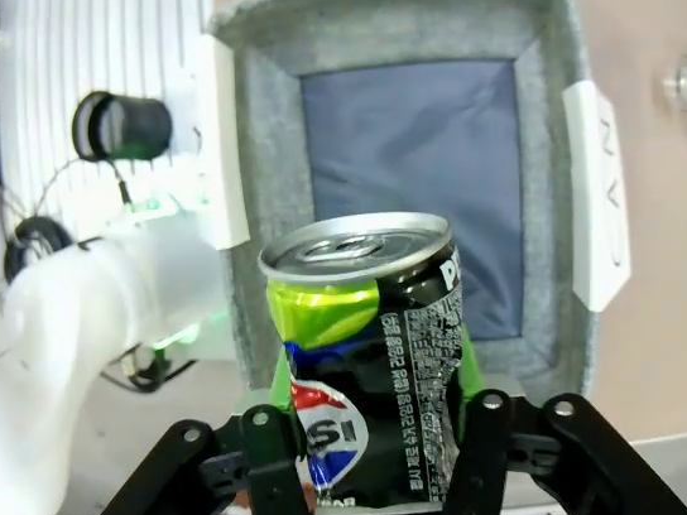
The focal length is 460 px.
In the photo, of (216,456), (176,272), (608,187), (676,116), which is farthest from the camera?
(176,272)

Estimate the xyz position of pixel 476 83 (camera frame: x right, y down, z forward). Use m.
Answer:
(0.096, -0.125, 0.306)

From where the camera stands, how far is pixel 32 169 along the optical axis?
0.575 meters

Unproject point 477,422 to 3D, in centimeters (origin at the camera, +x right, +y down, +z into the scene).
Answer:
(3.0, 3.7, 9.7)

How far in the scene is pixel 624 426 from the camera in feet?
1.123

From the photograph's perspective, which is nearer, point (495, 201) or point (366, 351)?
point (366, 351)

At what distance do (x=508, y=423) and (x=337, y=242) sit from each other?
6.3cm

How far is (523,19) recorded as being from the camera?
0.877ft

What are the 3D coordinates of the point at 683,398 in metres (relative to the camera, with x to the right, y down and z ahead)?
(0.311, 0.132, 0.325)

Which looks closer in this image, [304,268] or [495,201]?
[304,268]

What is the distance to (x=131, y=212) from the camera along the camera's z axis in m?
0.482

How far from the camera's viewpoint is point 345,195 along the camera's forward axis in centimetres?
34.3

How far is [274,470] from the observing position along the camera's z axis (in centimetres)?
9.0

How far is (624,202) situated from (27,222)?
0.748 m

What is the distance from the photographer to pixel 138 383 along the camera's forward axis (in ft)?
1.776

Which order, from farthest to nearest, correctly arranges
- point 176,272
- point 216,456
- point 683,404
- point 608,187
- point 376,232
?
point 176,272, point 683,404, point 608,187, point 376,232, point 216,456

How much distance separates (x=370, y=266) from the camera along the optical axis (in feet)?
0.343

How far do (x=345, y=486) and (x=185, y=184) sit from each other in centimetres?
47.6

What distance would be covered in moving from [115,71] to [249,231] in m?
0.391

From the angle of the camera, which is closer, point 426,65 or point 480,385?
point 480,385

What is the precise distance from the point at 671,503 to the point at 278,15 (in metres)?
0.312

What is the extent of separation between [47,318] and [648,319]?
474 mm

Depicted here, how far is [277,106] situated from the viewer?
0.326 meters
